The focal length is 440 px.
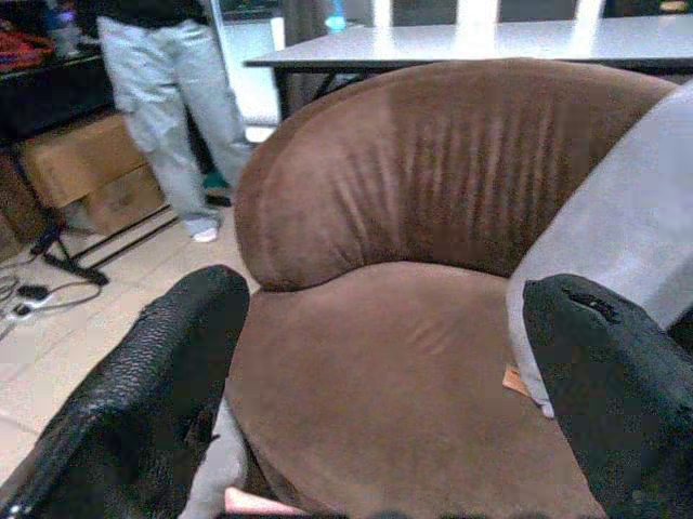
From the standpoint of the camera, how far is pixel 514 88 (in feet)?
2.516

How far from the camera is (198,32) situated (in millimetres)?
1388

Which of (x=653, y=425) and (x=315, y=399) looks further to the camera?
(x=315, y=399)

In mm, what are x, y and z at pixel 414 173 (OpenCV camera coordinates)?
(113, -166, 831)

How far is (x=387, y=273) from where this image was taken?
2.826ft

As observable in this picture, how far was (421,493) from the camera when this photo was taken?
0.499 meters

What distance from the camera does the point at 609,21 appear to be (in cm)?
118.9

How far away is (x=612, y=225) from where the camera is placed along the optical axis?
0.496 meters

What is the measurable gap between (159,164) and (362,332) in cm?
122.4

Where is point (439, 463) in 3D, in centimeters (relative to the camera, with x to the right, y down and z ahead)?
(10.0, 23.8, 51.8)

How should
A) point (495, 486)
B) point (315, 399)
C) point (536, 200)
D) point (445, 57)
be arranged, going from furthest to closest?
point (445, 57) > point (536, 200) > point (315, 399) > point (495, 486)

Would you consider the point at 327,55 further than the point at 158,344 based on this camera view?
Yes

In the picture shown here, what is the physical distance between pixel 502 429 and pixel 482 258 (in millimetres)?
372

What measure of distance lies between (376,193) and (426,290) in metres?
0.208

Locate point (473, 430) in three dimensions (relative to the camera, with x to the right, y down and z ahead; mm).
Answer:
(147, 210, 544)

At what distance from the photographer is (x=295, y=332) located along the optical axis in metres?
0.720

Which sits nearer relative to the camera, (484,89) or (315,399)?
(315,399)

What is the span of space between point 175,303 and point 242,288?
0.031 m

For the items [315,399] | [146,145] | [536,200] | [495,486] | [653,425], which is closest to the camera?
[653,425]

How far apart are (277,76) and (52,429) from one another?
1162 millimetres

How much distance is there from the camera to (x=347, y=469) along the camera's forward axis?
536 millimetres

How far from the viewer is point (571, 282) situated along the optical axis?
94 millimetres

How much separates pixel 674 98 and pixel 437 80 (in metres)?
0.400
